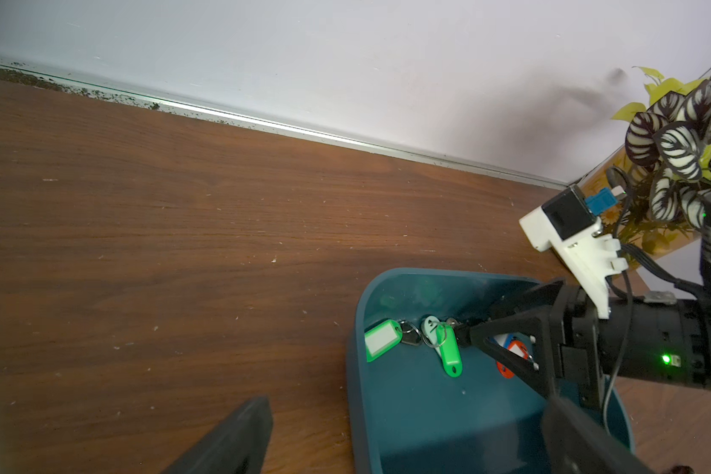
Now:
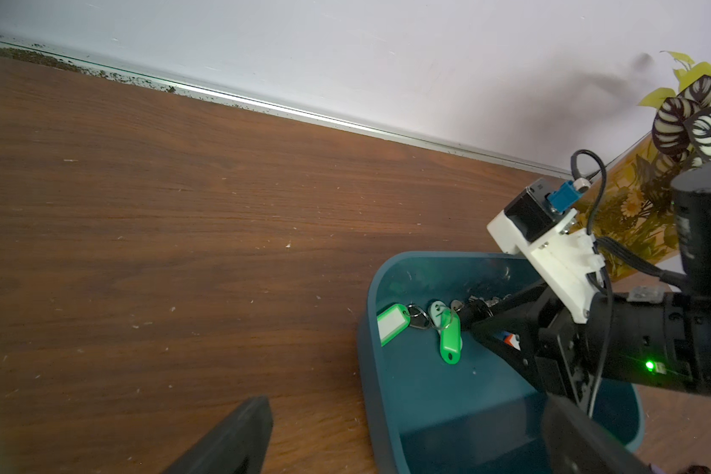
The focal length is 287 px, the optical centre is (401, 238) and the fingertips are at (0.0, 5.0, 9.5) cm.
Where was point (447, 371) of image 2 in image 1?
[438, 389]
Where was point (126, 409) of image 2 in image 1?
[106, 433]
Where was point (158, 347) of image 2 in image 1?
[140, 368]
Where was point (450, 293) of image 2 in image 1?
[443, 309]
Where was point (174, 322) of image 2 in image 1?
[156, 341]
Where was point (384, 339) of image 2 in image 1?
[373, 354]
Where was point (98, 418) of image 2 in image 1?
[77, 443]
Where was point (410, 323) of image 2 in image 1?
[402, 339]
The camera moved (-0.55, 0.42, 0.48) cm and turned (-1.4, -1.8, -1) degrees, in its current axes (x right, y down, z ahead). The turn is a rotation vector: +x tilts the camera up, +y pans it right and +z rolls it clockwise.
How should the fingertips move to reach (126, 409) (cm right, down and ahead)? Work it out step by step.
Match in image 1: (106, 433)
Lens distortion: small
With the camera's turn undone = (106, 433) rotated by (1.4, 1.8, 1) degrees = (125, 412)
Shift in y = 412 - 409 = 3 px, too small to triangulate
Depth by eye: about 16.5 cm
Right of the camera: about -15.9 cm
Down from the camera: about 9.1 cm
From the fingertips = (right, down, depth) - fingertips = (-15.9, 9.1, 16.5) - (0.0, 5.0, 9.5) = (-15.9, 4.1, 7.0) cm
Between the fingers? no
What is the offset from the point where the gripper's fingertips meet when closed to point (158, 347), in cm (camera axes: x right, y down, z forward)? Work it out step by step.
Match in image 1: (140, 368)
Lens distortion: small
With the camera's turn undone = (140, 368) rotated by (1.4, 1.8, 1) degrees = (157, 352)
Shift in y = 352 - 347 = 5 px, too small to triangulate
Depth by eye: about 18.5 cm
Right of the camera: about -15.7 cm
Down from the camera: about 6.5 cm
From the fingertips = (right, down, depth) - fingertips = (-15.7, 6.5, 18.5) - (0.0, 5.0, 9.5) = (-15.7, 1.5, 9.0) cm
Between the fingers? no
